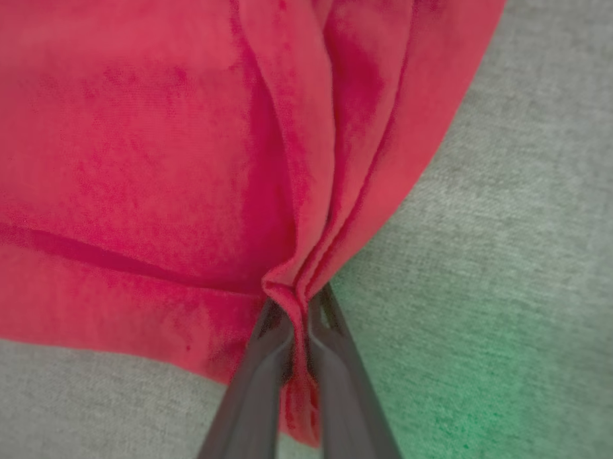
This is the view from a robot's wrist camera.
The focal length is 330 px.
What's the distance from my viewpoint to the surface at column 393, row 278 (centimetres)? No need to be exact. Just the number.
9
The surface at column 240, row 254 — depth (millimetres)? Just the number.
95
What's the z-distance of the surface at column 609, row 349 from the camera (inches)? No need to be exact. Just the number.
3
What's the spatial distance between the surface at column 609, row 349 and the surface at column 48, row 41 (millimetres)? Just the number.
177
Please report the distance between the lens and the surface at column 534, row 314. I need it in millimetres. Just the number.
86
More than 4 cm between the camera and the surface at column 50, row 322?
Yes.
